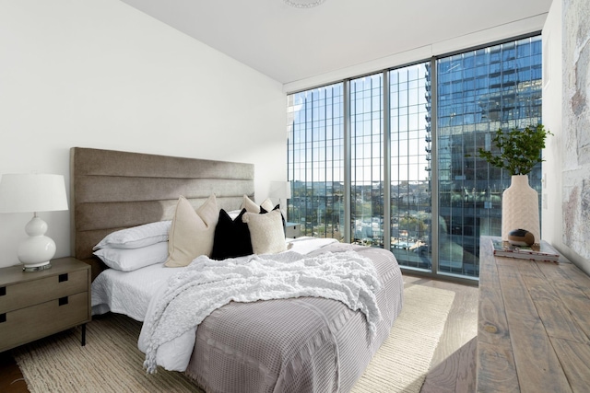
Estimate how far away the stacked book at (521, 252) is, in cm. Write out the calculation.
Opposite edges: (492, 247), (559, 254)
Actual size ≈ 38.9 cm
Size in pixels = √((559 − 492)² + (254 − 247)²) = 67 px
Focal length ≈ 290 px
Depth = focal length × actual size ÷ size in pixels = 290 × 38.9 ÷ 67 = 168.4 cm
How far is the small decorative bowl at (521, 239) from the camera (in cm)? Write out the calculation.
Opposite edges: (508, 238), (534, 238)
Actual size ≈ 16.3 cm
Size in pixels = 534 − 508 = 26 px
Depth = focal length × actual size ÷ size in pixels = 290 × 16.3 ÷ 26 = 181.8 cm
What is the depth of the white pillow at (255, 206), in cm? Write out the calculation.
Opposite edges: (242, 202), (275, 206)
Actual size ≈ 36.8 cm
Size in pixels = √((275 − 242)² + (206 − 202)²) = 33 px
Depth = focal length × actual size ÷ size in pixels = 290 × 36.8 ÷ 33 = 323.4 cm
